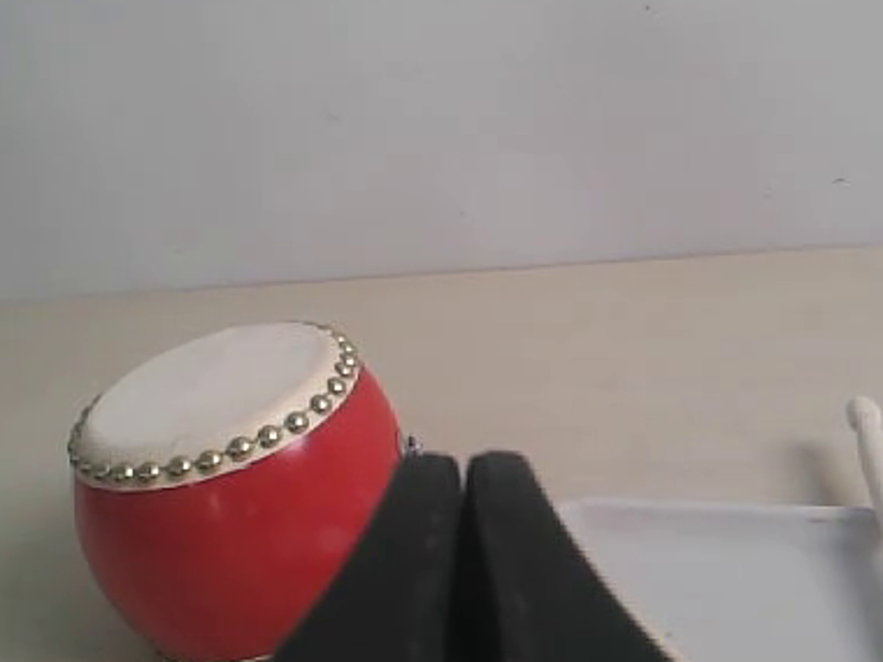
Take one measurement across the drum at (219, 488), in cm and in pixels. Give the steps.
Physical size: about 12.4 cm
Opposite edges: (107, 601), (357, 351)
Size in pixels = sqrt((357 - 107)^2 + (601 - 351)^2) = 354 px
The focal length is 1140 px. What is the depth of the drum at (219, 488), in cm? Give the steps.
Depth = focal length * physical size / size in pixels = 1140 * 12.4 / 354 = 39.9 cm
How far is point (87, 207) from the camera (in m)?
0.873
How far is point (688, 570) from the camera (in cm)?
44.8
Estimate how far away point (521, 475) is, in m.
0.107
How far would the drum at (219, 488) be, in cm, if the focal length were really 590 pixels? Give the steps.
Depth = focal length * physical size / size in pixels = 590 * 12.4 / 354 = 20.7 cm
